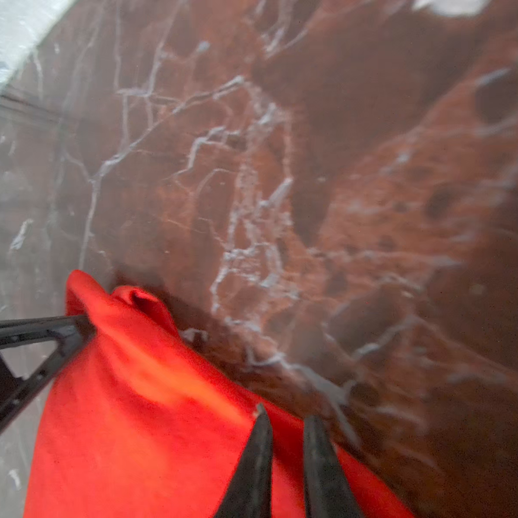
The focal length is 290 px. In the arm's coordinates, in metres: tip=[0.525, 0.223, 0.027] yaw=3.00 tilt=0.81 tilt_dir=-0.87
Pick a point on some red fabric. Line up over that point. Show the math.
Red fabric: pixel (146, 423)
Where the gripper would land: (295, 417)
Offset right in the picture ~ -0.083 m
Offset up in the picture ~ -0.023 m
Picture right, in the arm's axes = (cos(yaw), sin(yaw)) = (cos(3.00), sin(3.00)) = (-0.990, 0.141)
Picture up, in the arm's axes = (-sin(yaw), cos(yaw)) = (-0.141, -0.990)
Move = offset right * picture right + offset up * picture up = -0.083 * (-0.990, 0.141) + (-0.023) * (-0.141, -0.990) = (0.085, 0.011) m
New position = tip + move = (0.525, 0.223) + (0.085, 0.011) = (0.610, 0.234) m
Distance to move = sqrt(0.085**2 + 0.011**2) = 0.086 m
Already lined up (within 0.02 m)? 0.086 >= 0.02, so no
